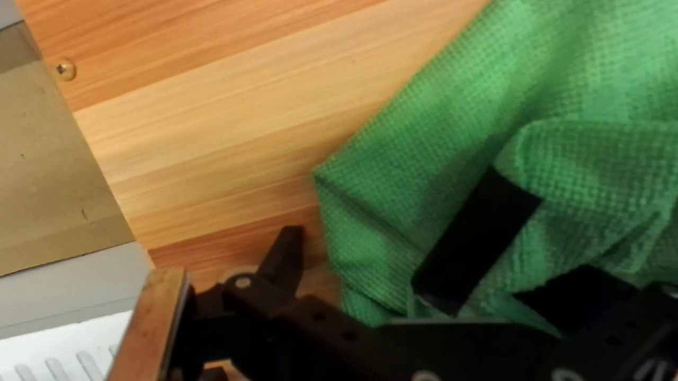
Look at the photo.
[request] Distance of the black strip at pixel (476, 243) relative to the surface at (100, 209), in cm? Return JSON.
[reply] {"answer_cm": 26.1}
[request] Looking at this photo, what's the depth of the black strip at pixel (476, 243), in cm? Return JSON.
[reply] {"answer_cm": 12.3}
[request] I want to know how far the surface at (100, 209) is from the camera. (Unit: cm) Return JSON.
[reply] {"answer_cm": 27.5}
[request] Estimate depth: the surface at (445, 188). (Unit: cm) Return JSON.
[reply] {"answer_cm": 13.6}
